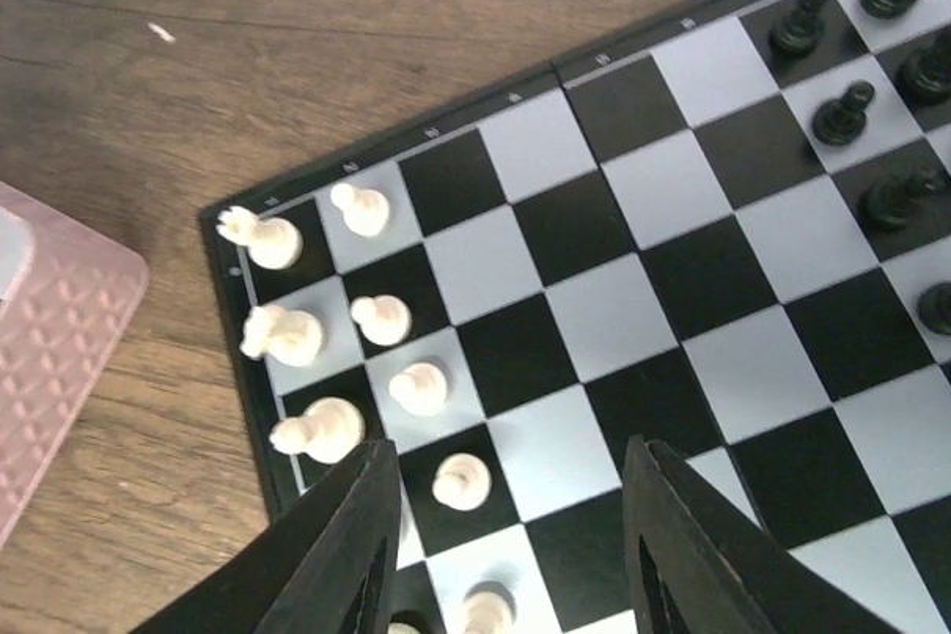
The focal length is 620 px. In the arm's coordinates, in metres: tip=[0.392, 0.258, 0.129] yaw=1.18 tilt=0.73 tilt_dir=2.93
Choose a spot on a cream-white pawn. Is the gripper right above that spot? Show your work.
Cream-white pawn: at (274, 241)
Where the gripper would land: (559, 457)
Offset right in the image ≈ -0.094 m
Offset up in the image ≈ 0.070 m
Image right, in the arm's axes = (cos(yaw), sin(yaw)) = (cos(1.18), sin(1.18)) = (0.381, 0.925)
Image up, in the arm's axes = (-sin(yaw), cos(yaw)) = (-0.925, 0.381)
Move = offset right × image right + offset up × image up = -0.094 × (0.381, 0.925) + 0.070 × (-0.925, 0.381) = (-0.101, -0.060) m
New position = tip + move = (0.392, 0.258) + (-0.101, -0.060) = (0.291, 0.198) m
Length of the move = √((-0.101)² + (-0.060)²) = 0.117 m
Lined up (within 0.02 m)? 0.117 ≥ 0.02, so no
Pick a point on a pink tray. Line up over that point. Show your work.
Pink tray: at (71, 283)
Where the gripper would land: (559, 457)
Offset right in the image ≈ -0.164 m
Offset up in the image ≈ 0.055 m
Image right, in the arm's axes = (cos(yaw), sin(yaw)) = (cos(1.18), sin(1.18)) = (0.381, 0.925)
Image up, in the arm's axes = (-sin(yaw), cos(yaw)) = (-0.925, 0.381)
Move = offset right × image right + offset up × image up = -0.164 × (0.381, 0.925) + 0.055 × (-0.925, 0.381) = (-0.113, -0.131) m
New position = tip + move = (0.392, 0.258) + (-0.113, -0.131) = (0.279, 0.127) m
Length of the move = √((-0.113)² + (-0.131)²) = 0.173 m
Lined up already (within 0.02 m)? 0.173 ≥ 0.02, so no
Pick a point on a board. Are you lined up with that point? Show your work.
Board: at (626, 247)
Where the gripper would land: (559, 457)
Offset right in the image ≈ 0.023 m
Offset up in the image ≈ 0.065 m
Image right, in the arm's axes = (cos(yaw), sin(yaw)) = (cos(1.18), sin(1.18)) = (0.381, 0.925)
Image up, in the arm's axes = (-sin(yaw), cos(yaw)) = (-0.925, 0.381)
Move = offset right × image right + offset up × image up = 0.023 × (0.381, 0.925) + 0.065 × (-0.925, 0.381) = (-0.051, 0.046) m
New position = tip + move = (0.392, 0.258) + (-0.051, 0.046) = (0.341, 0.304) m
Length of the move = √((-0.051)² + 0.046²) = 0.069 m
Lined up (within 0.02 m)? 0.069 ≥ 0.02, so no
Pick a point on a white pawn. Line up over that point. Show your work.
White pawn: at (365, 208)
Where the gripper would land: (559, 457)
Offset right in the image ≈ -0.062 m
Offset up in the image ≈ 0.078 m
Image right, in the arm's axes = (cos(yaw), sin(yaw)) = (cos(1.18), sin(1.18)) = (0.381, 0.925)
Image up, in the arm's axes = (-sin(yaw), cos(yaw)) = (-0.925, 0.381)
Move = offset right × image right + offset up × image up = -0.062 × (0.381, 0.925) + 0.078 × (-0.925, 0.381) = (-0.096, -0.028) m
New position = tip + move = (0.392, 0.258) + (-0.096, -0.028) = (0.296, 0.230) m
Length of the move = √((-0.096)² + (-0.028)²) = 0.100 m
Lined up already (within 0.02 m)? 0.100 ≥ 0.02, so no
